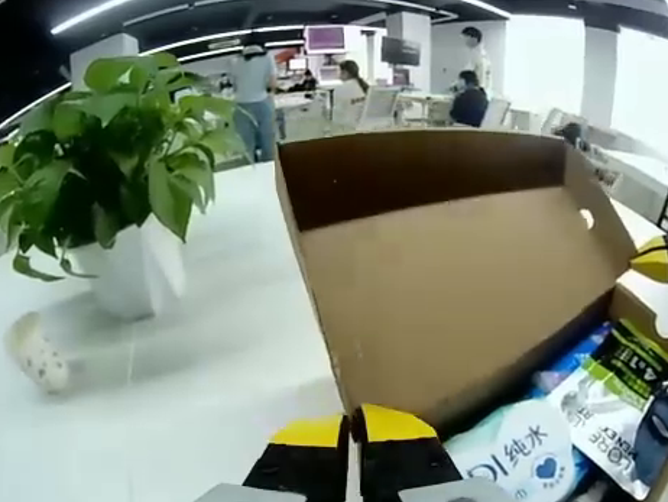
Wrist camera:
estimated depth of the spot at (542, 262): 8.3 in
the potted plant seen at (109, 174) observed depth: 8.9 in
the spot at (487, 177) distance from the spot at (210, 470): 13.4 in
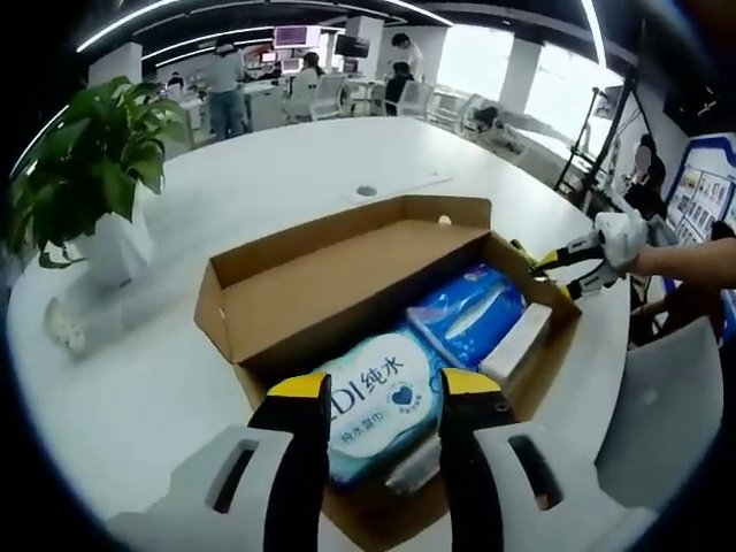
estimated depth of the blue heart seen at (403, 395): 6.2 in
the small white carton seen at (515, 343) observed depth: 7.7 in
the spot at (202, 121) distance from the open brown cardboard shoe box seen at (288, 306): 134.3 in
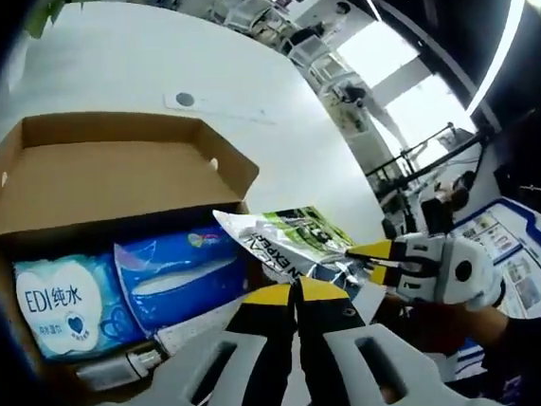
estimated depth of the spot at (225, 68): 18.4 in
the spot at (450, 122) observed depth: 48.0 in
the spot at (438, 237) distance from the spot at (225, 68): 24.0 in
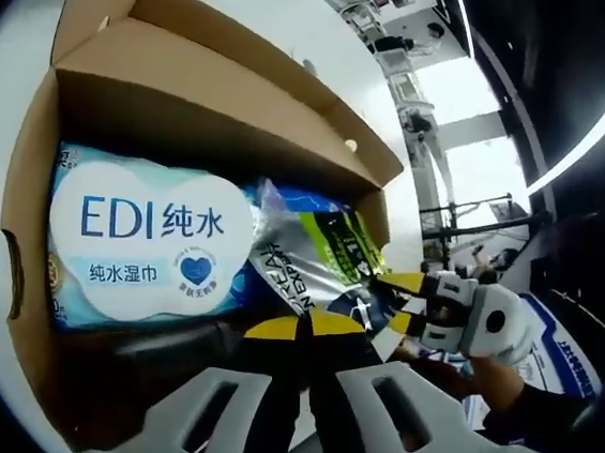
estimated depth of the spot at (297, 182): 7.5 in
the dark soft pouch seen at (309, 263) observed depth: 6.4 in
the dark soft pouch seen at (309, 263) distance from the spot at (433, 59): 245.9 in
